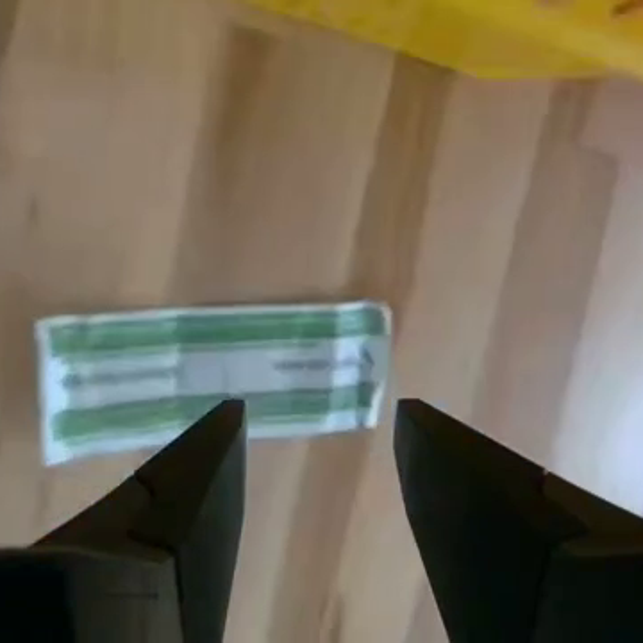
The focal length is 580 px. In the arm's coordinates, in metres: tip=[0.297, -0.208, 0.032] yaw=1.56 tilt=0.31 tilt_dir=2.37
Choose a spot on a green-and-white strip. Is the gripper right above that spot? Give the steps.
Green-and-white strip: at (211, 379)
Going straight down, the gripper lands at: (279, 373)
Gap right in the image ≈ -0.018 m
Gap up in the image ≈ -0.001 m
Image right, in the arm's axes = (cos(yaw), sin(yaw)) = (cos(1.56), sin(1.56)) = (0.011, 1.000)
Image up, in the arm's axes = (-sin(yaw), cos(yaw)) = (-1.000, 0.011)
Move = gap right × image right + gap up × image up = -0.018 × (0.011, 1.000) + (-0.001) × (-1.000, 0.011) = (0.001, -0.018) m
Target = tip + move = (0.297, -0.208) + (0.001, -0.018) = (0.298, -0.226) m
Distance to move = √(0.001² + (-0.018)²) = 0.018 m
Lined up (within 0.02 m)? 0.018 < 0.02, so yes
